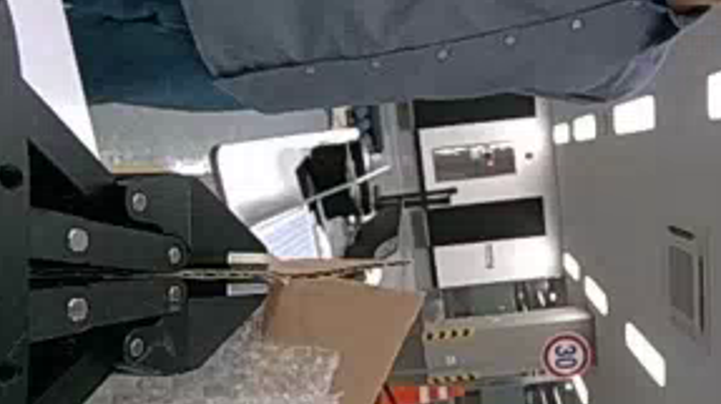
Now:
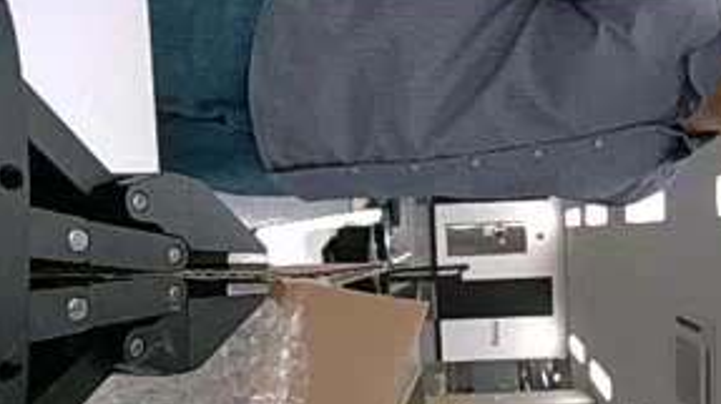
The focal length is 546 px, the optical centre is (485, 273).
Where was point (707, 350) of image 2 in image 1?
[700, 257]
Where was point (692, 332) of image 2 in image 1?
[684, 240]
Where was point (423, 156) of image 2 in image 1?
[384, 49]
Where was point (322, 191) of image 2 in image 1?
[282, 102]
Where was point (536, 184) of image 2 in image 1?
[511, 78]
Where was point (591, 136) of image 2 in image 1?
[568, 16]
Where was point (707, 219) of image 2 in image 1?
[697, 123]
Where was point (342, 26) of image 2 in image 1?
out of view
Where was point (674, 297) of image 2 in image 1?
[666, 207]
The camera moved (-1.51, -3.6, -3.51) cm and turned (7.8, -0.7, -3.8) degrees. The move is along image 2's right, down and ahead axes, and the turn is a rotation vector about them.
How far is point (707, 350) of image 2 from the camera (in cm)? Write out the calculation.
In image 1: (700, 257)
Lens distortion: small
With the camera's turn undone = (700, 257) rotated by (-7.8, 0.7, 3.8) degrees = (707, 346)
Disparity in y = 346 − 350 = -4 px, too small to triangulate
Estimated depth ≈ 393.9 cm
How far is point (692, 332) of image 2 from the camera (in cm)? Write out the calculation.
In image 1: (684, 240)
Lens distortion: small
With the camera's turn undone = (684, 240) rotated by (-7.8, 0.7, 3.8) degrees = (691, 328)
Disparity in y = 328 − 332 = -4 px, too small to triangulate
Estimated depth ≈ 418.6 cm
